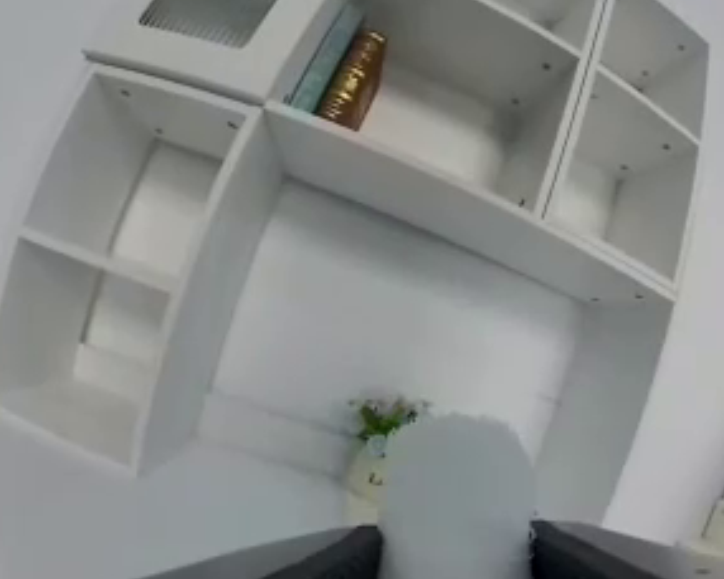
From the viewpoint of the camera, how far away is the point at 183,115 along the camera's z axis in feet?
1.811

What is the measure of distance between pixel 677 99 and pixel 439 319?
0.734m

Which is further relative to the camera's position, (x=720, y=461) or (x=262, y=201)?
(x=720, y=461)

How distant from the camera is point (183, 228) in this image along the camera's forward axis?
0.714 m

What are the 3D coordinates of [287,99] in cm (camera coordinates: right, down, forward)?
(-11.5, -27.7, 55.3)

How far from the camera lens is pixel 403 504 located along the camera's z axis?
9.0 cm

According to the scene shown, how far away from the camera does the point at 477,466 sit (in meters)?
0.090

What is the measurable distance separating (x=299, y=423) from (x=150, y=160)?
57.5cm

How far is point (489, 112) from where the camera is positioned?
761 mm

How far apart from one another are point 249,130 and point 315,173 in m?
0.190

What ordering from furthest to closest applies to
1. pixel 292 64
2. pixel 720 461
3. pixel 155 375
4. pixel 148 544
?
pixel 720 461 > pixel 292 64 > pixel 155 375 > pixel 148 544

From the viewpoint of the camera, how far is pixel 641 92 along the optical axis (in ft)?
2.591

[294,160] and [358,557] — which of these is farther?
[294,160]

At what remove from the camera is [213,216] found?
48.3 cm

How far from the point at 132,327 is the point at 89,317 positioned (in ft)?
0.297

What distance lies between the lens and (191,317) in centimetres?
51.2

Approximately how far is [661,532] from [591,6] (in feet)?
4.287

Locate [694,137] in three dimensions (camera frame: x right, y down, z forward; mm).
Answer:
(601, -315, 538)

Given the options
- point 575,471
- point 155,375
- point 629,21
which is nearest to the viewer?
point 155,375

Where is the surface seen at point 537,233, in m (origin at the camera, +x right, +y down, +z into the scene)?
(0.256, -0.089, 0.528)

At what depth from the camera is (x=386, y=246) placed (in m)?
0.738

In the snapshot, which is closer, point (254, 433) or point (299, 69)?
point (299, 69)

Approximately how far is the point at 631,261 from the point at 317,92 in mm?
552
